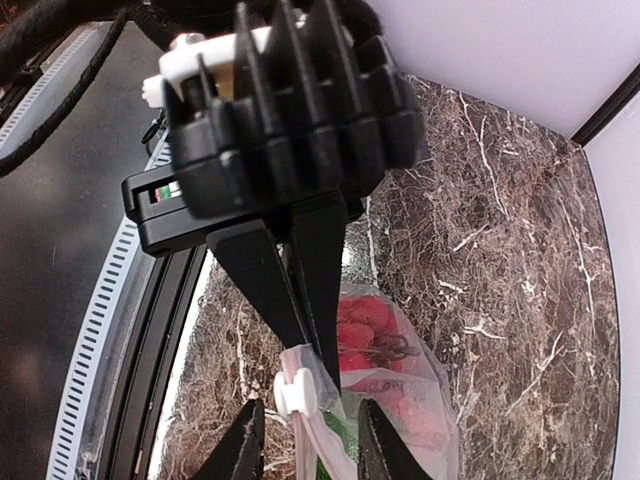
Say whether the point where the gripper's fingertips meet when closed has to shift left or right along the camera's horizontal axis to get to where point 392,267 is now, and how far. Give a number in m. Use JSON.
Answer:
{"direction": "right", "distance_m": 0.104}

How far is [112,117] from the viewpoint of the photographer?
1.552 ft

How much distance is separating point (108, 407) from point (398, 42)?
0.760 metres

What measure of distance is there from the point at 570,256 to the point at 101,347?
72.0 centimetres

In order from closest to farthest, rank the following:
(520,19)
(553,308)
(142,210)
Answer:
(142,210) → (553,308) → (520,19)

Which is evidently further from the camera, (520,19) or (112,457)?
(520,19)

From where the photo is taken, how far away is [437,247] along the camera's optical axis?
1.478 ft

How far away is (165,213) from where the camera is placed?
10.8cm

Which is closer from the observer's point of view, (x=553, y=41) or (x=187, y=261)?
(x=187, y=261)

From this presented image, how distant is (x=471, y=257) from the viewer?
1.479 ft

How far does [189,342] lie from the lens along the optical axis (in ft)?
1.185

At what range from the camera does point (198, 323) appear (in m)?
0.372

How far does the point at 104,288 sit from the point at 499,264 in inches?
21.25

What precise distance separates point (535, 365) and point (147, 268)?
540 mm

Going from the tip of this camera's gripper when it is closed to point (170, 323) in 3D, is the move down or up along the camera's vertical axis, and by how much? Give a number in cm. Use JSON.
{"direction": "down", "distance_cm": 4.3}

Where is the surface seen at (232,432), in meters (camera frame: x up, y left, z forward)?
(-0.046, 0.019, 0.073)

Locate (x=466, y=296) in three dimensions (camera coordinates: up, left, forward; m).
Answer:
(-0.075, -0.210, 0.425)

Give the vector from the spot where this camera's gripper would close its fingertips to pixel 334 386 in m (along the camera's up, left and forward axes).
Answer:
(-0.002, -0.009, 0.026)

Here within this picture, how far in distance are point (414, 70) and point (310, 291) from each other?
2.150ft

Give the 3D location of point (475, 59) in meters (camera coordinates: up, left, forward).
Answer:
(0.370, -0.337, 0.577)

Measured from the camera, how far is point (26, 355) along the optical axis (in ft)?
1.031

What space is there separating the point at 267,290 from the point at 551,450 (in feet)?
1.686

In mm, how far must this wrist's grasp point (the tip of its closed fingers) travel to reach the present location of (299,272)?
48

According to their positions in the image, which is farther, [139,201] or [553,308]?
[553,308]

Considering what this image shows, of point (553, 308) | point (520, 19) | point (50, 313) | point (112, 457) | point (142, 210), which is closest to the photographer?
point (142, 210)

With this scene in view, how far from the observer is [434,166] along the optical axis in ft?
1.673

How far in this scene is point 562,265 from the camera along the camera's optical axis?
0.469 metres
